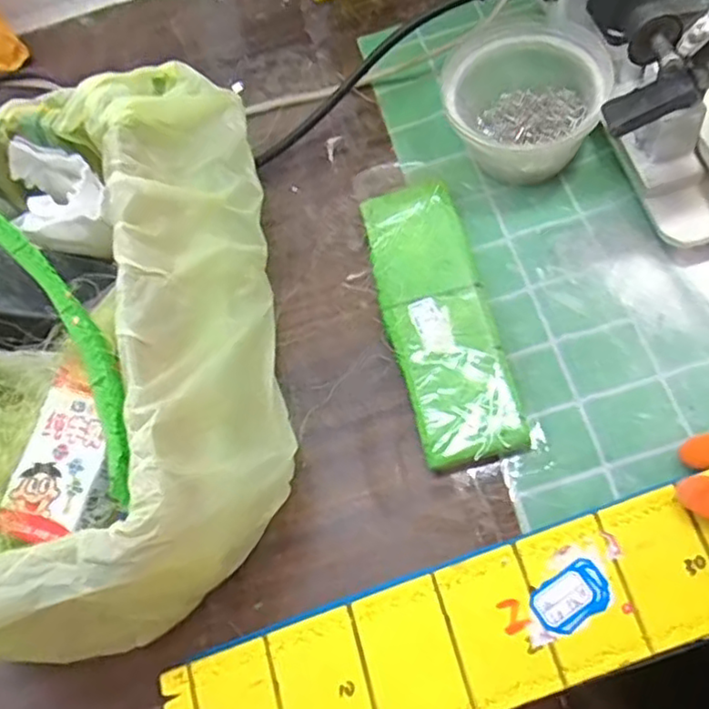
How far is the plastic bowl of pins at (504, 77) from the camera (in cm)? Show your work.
Edge pixels: (440, 88), (614, 88)
True size ≈ 10.9 cm
Size in the image = 614 - 440 = 174 px
Focal length ≈ 670 px
Depth = focal length · true size / size in the image = 670 · 10.9 / 174 = 42.0 cm
